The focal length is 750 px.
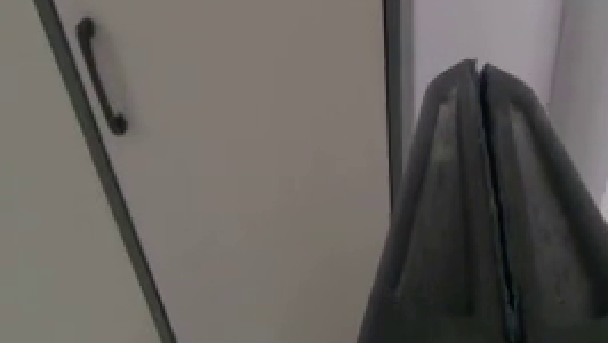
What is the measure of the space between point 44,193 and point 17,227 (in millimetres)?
61

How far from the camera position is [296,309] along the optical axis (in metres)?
0.76

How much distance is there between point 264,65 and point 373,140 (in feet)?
0.34

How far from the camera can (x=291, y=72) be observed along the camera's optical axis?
55.7cm

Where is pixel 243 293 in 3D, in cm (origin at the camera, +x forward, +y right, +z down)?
(75.3, -5.6, 11.5)

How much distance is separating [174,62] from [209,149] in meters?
0.09

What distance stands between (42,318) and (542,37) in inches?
23.51

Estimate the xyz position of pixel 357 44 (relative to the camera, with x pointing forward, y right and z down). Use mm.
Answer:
(530, 37, -89)

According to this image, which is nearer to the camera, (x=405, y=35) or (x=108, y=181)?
(x=405, y=35)

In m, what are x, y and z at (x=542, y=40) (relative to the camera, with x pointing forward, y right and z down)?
(0.810, 0.261, -0.145)

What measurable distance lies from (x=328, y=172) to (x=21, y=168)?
25.4 centimetres

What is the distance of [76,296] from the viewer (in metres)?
0.79

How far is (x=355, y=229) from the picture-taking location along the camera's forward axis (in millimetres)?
668

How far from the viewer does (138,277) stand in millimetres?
756

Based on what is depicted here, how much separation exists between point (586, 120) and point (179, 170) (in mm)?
353

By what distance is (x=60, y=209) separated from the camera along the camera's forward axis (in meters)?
0.70

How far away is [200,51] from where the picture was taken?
55.7 centimetres

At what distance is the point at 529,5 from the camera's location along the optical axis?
78.3 cm

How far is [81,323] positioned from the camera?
824mm
